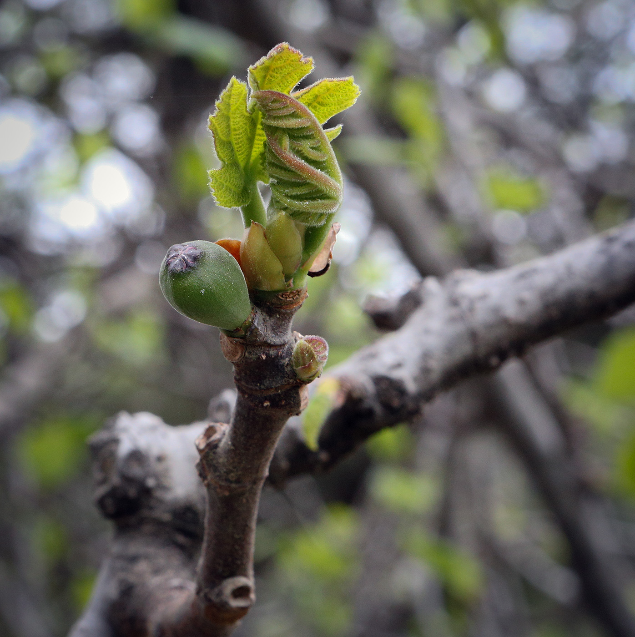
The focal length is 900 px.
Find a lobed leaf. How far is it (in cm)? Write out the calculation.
Location: (299, 159)
Edges: (274, 90), (321, 224)
Apparent span = sqrt((321 - 274)^2 + (224 - 90)^2) = 142 px
Actual span: about 2.5 cm
Distance = focal length * actual span / apparent span = 900 * 2.5 / 142 = 15.8 cm
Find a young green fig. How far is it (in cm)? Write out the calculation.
Location: (205, 285)
Edges: (167, 250), (247, 322)
Apparent span = sqrt((247 - 167)^2 + (322 - 250)^2) = 108 px
Actual span: about 1.9 cm
Distance = focal length * actual span / apparent span = 900 * 1.9 / 108 = 15.8 cm
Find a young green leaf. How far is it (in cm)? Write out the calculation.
Location: (274, 79)
Edges: (253, 173), (286, 43)
Apparent span = sqrt((286 - 253)^2 + (173 - 43)^2) = 134 px
Actual span: about 2.4 cm
Distance = focal length * actual span / apparent span = 900 * 2.4 / 134 = 16.1 cm
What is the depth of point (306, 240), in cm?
16.6
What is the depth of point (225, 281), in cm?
15.5
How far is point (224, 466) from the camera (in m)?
0.18
